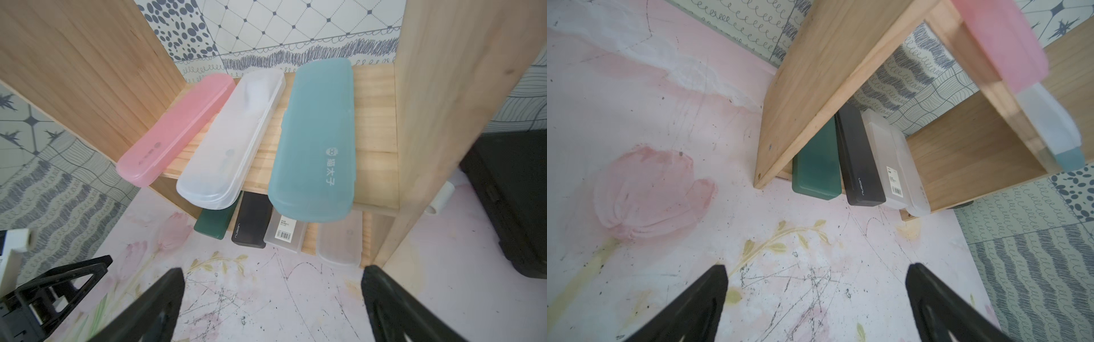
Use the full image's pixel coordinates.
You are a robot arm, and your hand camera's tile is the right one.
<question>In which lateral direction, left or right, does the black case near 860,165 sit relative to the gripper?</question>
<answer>right</answer>
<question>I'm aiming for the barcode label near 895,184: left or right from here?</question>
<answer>right</answer>
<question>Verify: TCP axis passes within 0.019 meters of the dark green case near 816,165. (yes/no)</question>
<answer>no</answer>
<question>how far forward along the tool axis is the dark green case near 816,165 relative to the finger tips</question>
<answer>approx. 17.6 centimeters</answer>
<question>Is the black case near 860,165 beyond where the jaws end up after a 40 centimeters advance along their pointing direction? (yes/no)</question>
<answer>no</answer>
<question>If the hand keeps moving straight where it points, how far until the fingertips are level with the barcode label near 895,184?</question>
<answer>approx. 25.1 centimeters</answer>
